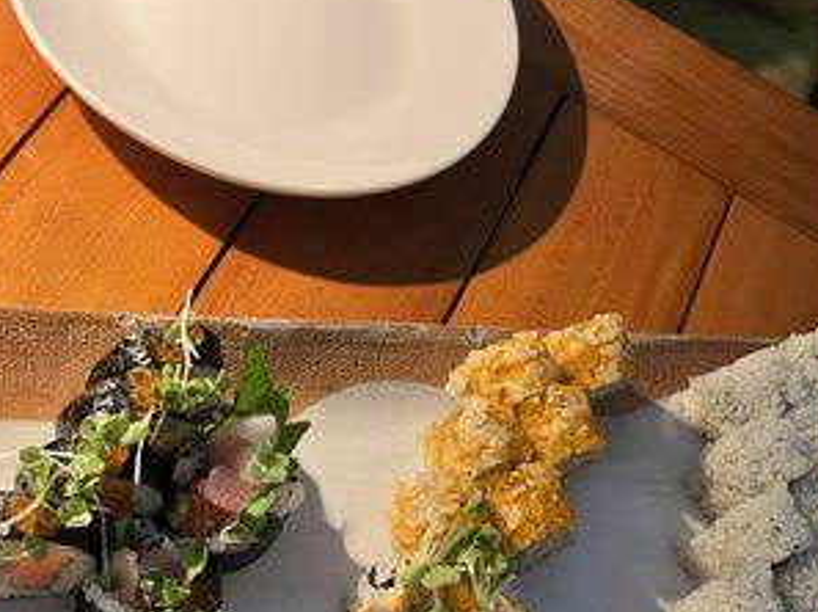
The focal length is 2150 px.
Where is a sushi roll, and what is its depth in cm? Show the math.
Position in the image: (235, 492)
Edge pixels: (218, 569), (254, 414)
Apparent size = sqrt((254 - 218)^2 + (569 - 414)^2) = 159 px
Real size: about 4.8 cm
Distance from the camera = focal length * real size / apparent size = 2150 * 4.8 / 159 = 64.9 cm
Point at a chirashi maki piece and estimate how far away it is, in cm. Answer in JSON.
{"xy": [17, 549], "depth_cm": 63.3}
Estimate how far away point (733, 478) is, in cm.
71.5
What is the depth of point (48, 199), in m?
0.748
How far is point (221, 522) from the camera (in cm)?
65.3
